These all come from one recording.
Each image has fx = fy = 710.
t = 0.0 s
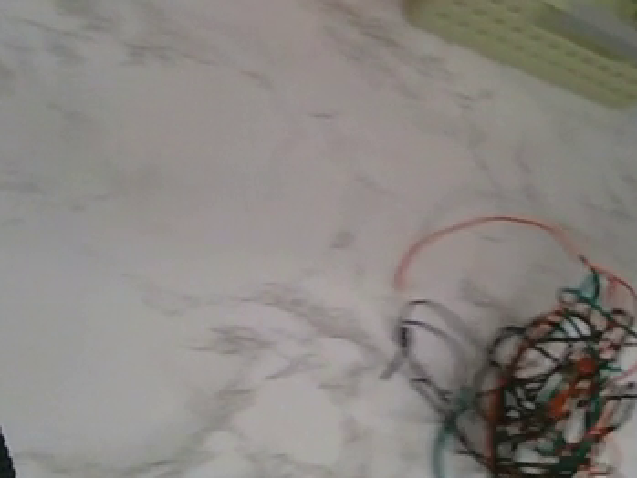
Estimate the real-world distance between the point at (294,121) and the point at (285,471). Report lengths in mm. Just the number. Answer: 181
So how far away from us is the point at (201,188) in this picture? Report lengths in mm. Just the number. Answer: 353
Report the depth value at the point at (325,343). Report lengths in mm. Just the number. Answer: 364
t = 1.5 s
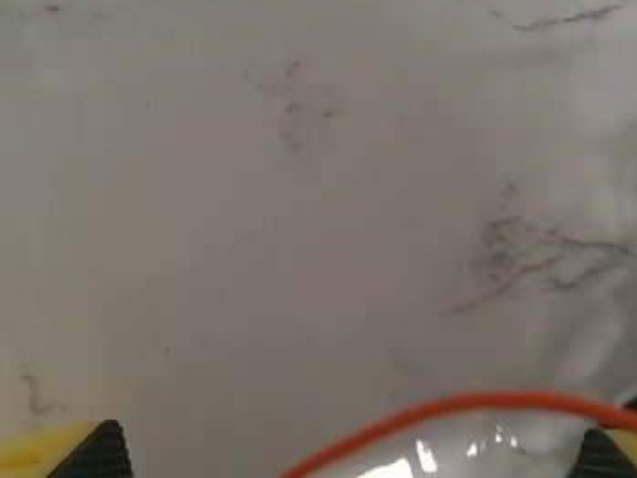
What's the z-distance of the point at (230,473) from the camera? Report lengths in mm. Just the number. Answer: 106
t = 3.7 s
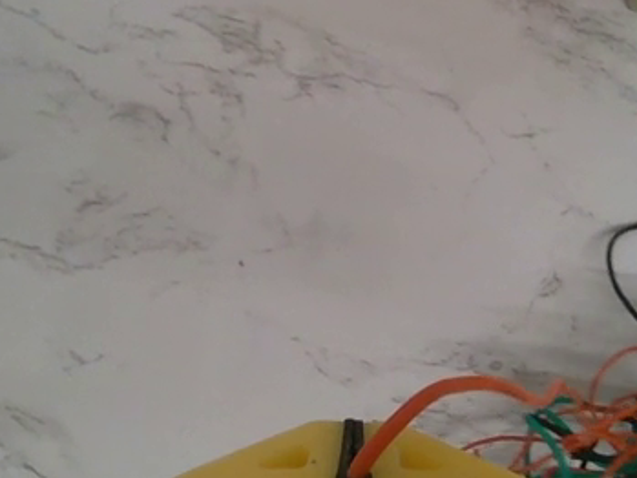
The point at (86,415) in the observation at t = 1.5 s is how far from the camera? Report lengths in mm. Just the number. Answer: 100
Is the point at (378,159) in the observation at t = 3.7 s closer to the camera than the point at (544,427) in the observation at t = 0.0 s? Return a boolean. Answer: True
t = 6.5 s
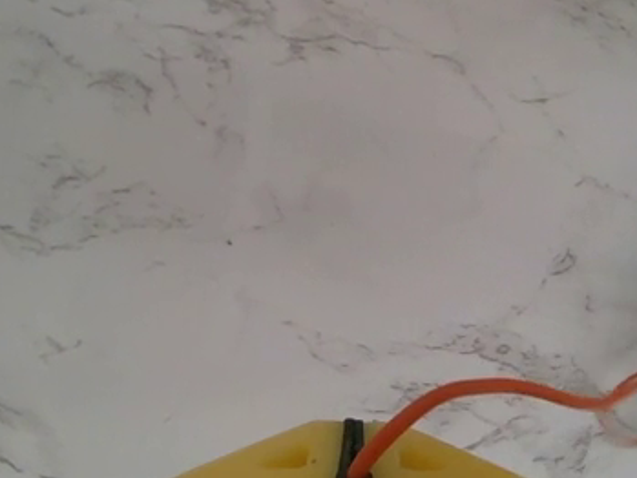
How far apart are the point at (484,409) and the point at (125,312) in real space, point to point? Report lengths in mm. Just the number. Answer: 140
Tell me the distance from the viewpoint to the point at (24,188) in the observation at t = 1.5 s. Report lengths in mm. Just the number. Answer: 94
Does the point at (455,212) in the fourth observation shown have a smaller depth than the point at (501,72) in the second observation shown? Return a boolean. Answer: False
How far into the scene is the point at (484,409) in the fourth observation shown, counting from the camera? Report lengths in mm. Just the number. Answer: 272
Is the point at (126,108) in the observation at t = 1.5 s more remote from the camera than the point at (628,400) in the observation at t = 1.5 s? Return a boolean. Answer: False
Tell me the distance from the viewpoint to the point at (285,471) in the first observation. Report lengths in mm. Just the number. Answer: 338
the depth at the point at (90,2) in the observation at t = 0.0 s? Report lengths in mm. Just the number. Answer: 350
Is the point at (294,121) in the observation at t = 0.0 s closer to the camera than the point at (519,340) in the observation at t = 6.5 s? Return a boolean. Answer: False
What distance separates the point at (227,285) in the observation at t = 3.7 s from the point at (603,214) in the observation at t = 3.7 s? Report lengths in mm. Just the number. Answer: 174
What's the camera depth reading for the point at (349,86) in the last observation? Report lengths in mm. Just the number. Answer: 291
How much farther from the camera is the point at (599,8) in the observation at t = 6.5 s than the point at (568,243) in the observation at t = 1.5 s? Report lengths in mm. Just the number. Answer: 199
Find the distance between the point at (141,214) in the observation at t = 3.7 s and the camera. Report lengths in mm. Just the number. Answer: 291
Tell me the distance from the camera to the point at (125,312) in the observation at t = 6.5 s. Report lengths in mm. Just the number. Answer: 262
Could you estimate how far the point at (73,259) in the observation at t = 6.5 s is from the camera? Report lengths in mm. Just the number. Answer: 264
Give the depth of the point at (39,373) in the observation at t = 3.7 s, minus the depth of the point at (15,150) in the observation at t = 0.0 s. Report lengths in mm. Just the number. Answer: -48
